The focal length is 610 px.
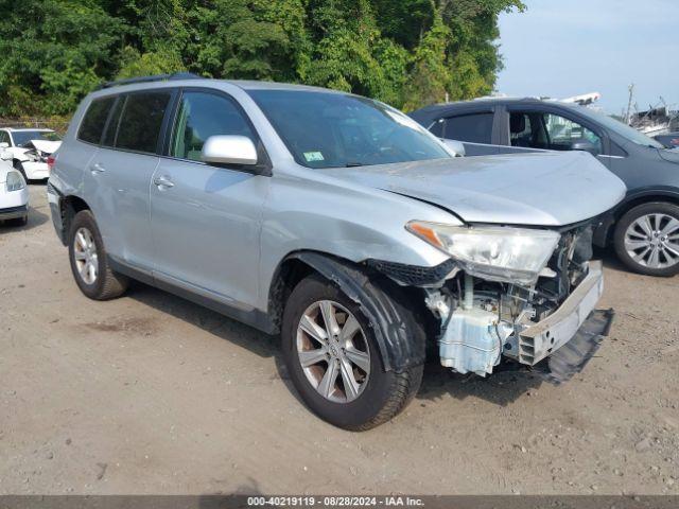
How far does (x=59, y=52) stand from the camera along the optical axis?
981 inches

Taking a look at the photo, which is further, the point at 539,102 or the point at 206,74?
the point at 206,74

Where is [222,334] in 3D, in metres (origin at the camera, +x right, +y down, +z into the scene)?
(-0.88, 0.60, 4.59)

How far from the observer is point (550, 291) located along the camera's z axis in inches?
125

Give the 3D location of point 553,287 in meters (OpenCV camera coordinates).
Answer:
(1.12, 0.18, 3.20)

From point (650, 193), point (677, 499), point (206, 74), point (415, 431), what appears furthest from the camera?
point (206, 74)

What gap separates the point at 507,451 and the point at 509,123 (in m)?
4.74

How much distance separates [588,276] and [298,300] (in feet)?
5.66

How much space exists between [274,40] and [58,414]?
24.3 m

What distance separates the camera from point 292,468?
2939 mm

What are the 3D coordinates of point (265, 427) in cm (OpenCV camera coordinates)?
(-40, 94, 329)

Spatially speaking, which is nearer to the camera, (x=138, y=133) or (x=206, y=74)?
(x=138, y=133)

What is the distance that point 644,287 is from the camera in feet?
18.7

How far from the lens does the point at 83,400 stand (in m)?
3.61

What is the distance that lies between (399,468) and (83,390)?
80.2 inches

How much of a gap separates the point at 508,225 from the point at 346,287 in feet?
2.68

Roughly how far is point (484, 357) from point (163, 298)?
3.49m

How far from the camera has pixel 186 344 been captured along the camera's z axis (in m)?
4.43

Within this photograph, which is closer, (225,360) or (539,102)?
(225,360)

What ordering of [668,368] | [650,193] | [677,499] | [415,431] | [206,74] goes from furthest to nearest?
[206,74] → [650,193] → [668,368] → [415,431] → [677,499]

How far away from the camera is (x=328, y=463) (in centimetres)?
297

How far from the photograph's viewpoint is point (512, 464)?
2.94 metres

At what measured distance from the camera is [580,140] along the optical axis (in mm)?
6449
